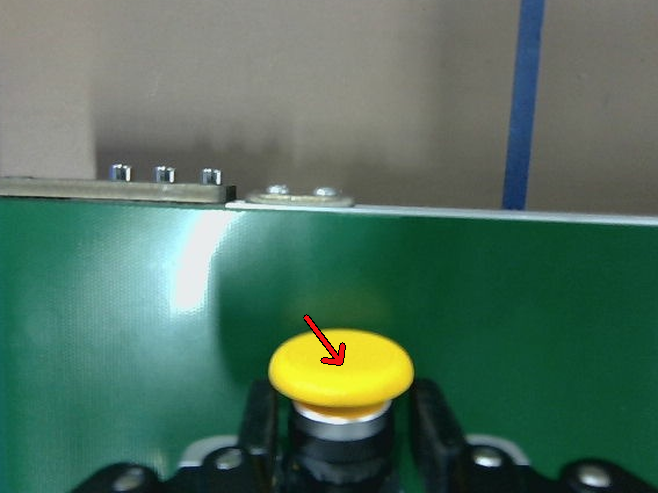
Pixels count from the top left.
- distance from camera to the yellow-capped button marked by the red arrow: 14.9 cm.
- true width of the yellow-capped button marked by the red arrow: 3.9 cm.
